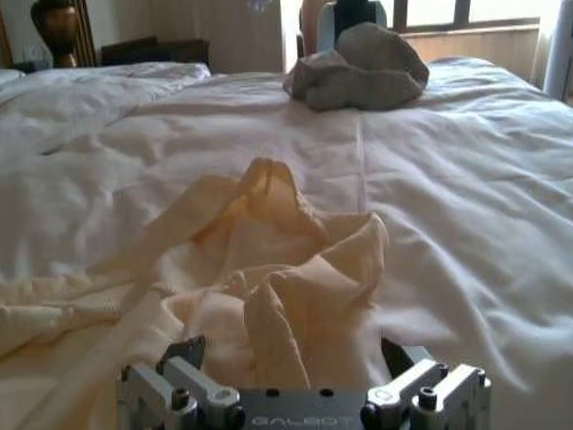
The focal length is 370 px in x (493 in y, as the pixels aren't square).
Query: What is the depth value of pixel 220,58?
Result: Roughly 123.7 inches.
Query: What is the depth value of pixel 447,263?
Result: Roughly 12.7 inches.
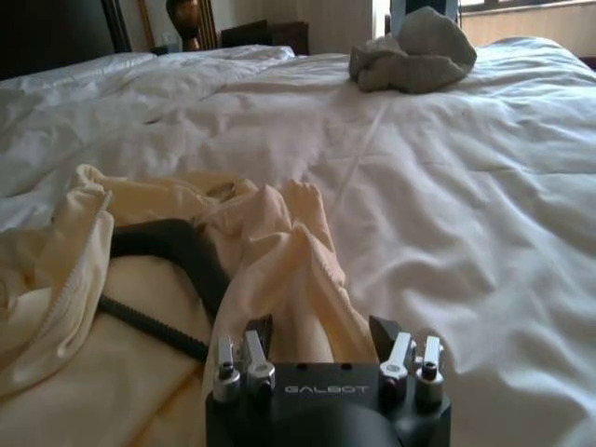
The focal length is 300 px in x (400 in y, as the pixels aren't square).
Query: What is the depth value of pixel 432,237?
Result: Roughly 12.0 inches.
Query: What is the depth value of pixel 41,144?
Result: Roughly 25.1 inches.
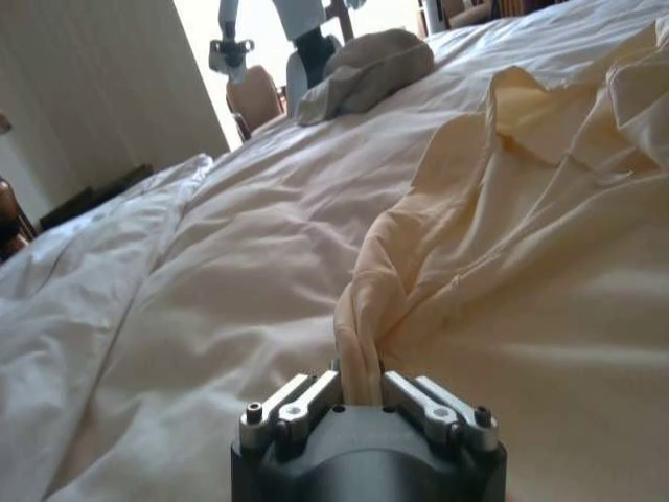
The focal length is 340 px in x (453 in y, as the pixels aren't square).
Query: What is the depth value of pixel 603,446?
Result: Roughly 5.3 inches.
Query: What is the depth value of pixel 178,412?
Result: Roughly 10.6 inches.
